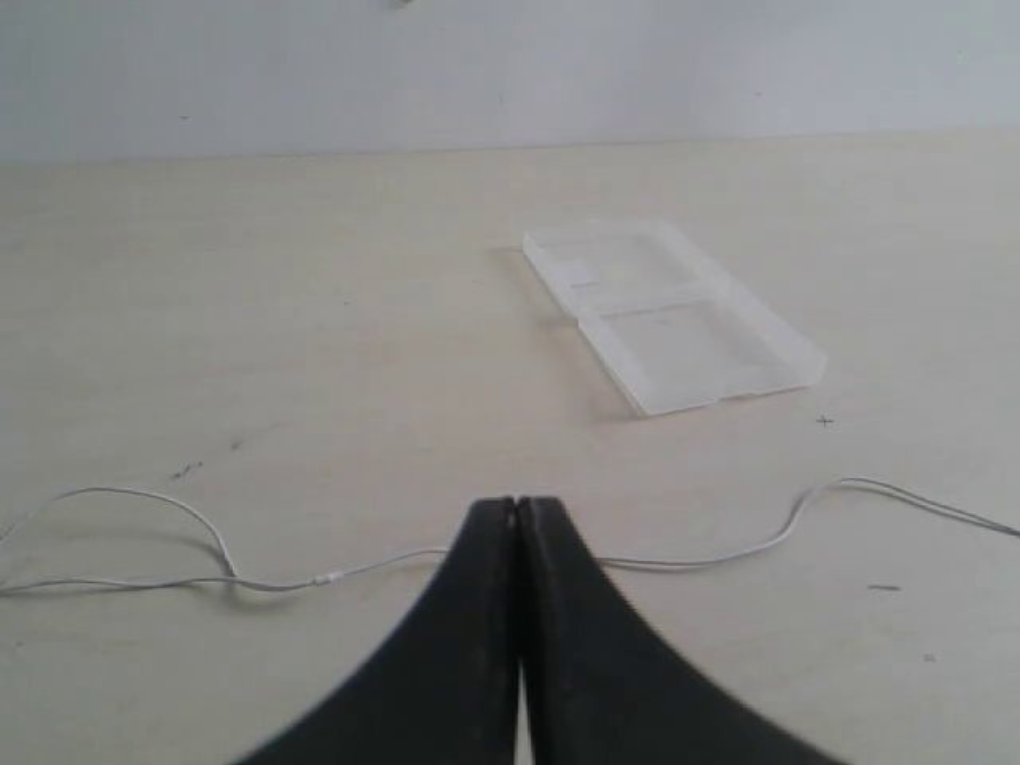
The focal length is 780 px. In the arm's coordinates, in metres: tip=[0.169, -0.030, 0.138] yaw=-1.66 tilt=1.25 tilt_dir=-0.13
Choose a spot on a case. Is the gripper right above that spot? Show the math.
Case: pixel (670, 319)
Going straight down, the gripper lands: below the picture
Error right in the picture ≈ 0.120 m
Error up in the picture ≈ 0.317 m
Picture right, in the arm's axes = (cos(yaw), sin(yaw)) = (cos(-1.66), sin(-1.66)) = (-0.089, -0.996)
Picture up, in the arm's axes = (-sin(yaw), cos(yaw)) = (0.996, -0.089)
Move = error right × picture right + error up × picture up = 0.120 × (-0.089, -0.996) + 0.317 × (0.996, -0.089) = (0.305, -0.148) m
Target = tip + move = (0.169, -0.030) + (0.305, -0.148) = (0.474, -0.178) m
Length of the move = √(0.305² + (-0.148)²) = 0.339 m
Lined up (within 0.02 m)? 0.339 ≥ 0.02, so no
